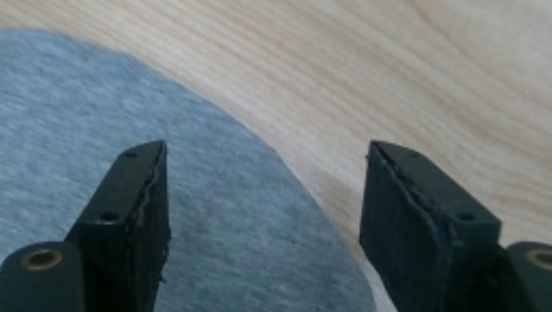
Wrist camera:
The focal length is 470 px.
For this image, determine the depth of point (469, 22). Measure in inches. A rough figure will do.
6 inches
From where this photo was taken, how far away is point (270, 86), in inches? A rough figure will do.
5 inches
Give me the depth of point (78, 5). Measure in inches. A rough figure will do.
5 inches
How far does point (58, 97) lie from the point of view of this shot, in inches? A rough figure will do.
5 inches
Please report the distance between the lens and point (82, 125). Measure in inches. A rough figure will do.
5 inches
